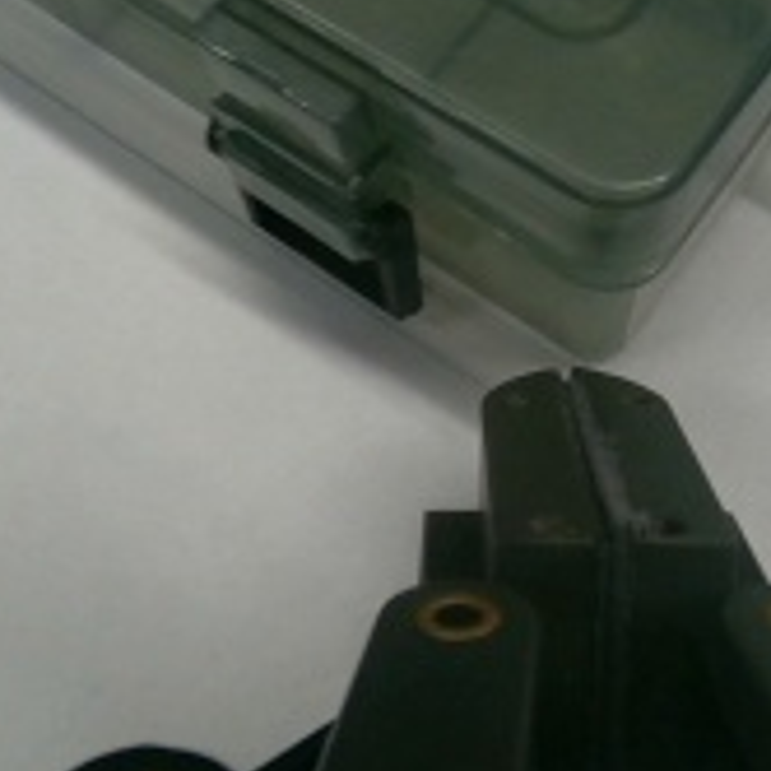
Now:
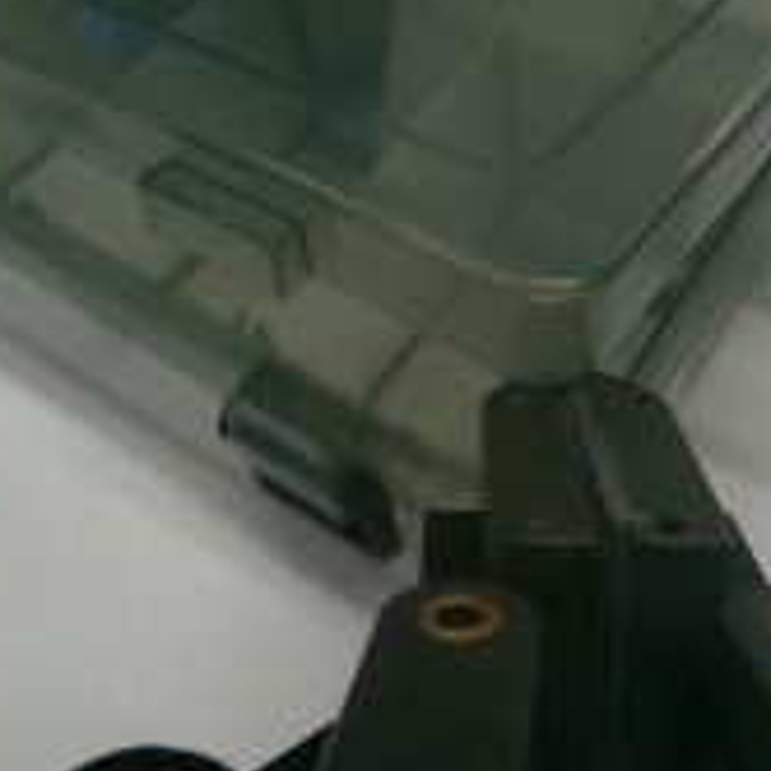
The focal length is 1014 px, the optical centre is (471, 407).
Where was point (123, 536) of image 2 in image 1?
[89, 275]
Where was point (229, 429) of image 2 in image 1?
[222, 138]
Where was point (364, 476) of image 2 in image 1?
[390, 203]
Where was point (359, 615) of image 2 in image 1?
[369, 379]
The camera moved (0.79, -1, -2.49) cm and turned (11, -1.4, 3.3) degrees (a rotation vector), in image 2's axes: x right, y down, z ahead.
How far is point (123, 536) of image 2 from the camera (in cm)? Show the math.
Same point in image 1: (89, 275)
Lens distortion: small
Corrected for the turn = (89, 275) rotated by (-11, 1.4, -3.3) degrees = (117, 492)
Parallax in y = 492 − 536 = -44 px
Pixels from centre = 492 − 407 = 85 px
Depth = (focal length × move down − pixels from centre × move ahead) ÷ parallax = (1014 × (-1) − 85 × (-2.49)) ÷ (-44) = (-1014 − (-211.65)) ÷ (-44) = -802.35 ÷ (-44) = 18.2 cm
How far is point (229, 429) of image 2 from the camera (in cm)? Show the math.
Same point in image 1: (222, 138)
Lens distortion: small
Corrected for the turn = (222, 138) rotated by (-11, 1.4, -3.3) degrees = (246, 353)
Parallax in y = 353 − 429 = -76 px
Pixels from centre = 353 − 407 = -54 px
Depth = (focal length × move down − pixels from centre × move ahead) ÷ parallax = (1014 × (-1) − (-54) × (-2.49)) ÷ (-76) = (-1014 − 134.46) ÷ (-76) = -1148.46 ÷ (-76) = 15.1 cm
